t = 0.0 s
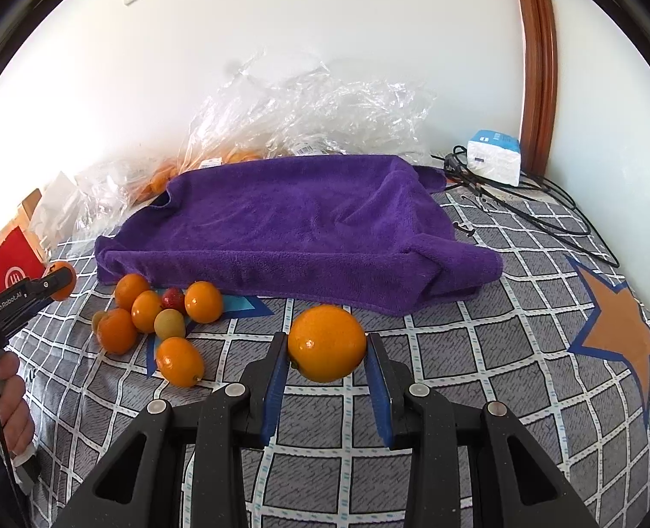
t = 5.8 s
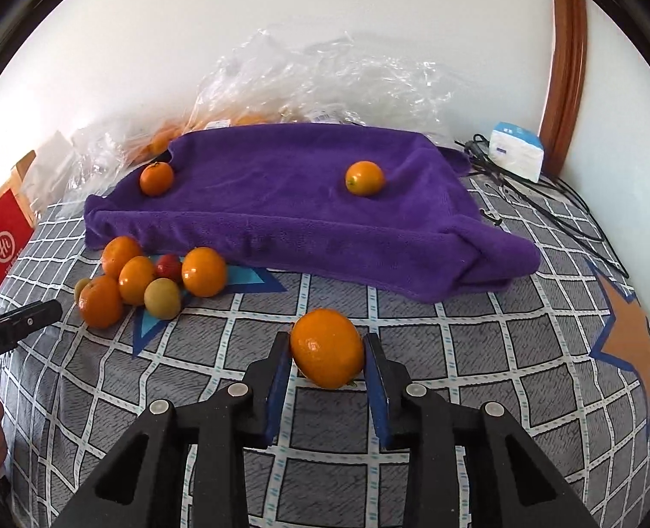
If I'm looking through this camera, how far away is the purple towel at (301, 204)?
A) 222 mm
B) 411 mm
A) 222 mm
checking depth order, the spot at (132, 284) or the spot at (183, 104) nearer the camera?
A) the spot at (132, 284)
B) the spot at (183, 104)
A) the spot at (132, 284)
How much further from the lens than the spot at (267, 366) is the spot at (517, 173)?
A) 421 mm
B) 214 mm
B) 214 mm
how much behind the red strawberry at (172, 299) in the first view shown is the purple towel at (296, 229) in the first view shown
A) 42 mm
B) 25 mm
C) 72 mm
C) 72 mm
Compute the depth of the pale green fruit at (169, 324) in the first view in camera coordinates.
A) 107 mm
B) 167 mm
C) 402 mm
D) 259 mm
B) 167 mm
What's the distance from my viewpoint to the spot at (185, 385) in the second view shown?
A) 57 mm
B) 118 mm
B) 118 mm
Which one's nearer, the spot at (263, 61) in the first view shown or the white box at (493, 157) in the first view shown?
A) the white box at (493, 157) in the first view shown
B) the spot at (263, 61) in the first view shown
A) the white box at (493, 157) in the first view shown
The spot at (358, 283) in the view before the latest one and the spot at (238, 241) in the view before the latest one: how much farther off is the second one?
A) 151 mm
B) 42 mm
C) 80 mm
C) 80 mm
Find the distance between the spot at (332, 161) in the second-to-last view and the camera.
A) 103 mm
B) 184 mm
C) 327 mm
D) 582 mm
C) 327 mm
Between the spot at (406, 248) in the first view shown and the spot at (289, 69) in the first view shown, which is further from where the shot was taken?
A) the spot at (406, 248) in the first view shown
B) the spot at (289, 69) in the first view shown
B) the spot at (289, 69) in the first view shown
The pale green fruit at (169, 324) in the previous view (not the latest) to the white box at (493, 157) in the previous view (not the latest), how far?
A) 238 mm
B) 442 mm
B) 442 mm
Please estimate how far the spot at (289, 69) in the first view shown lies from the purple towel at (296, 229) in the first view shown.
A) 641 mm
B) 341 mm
B) 341 mm
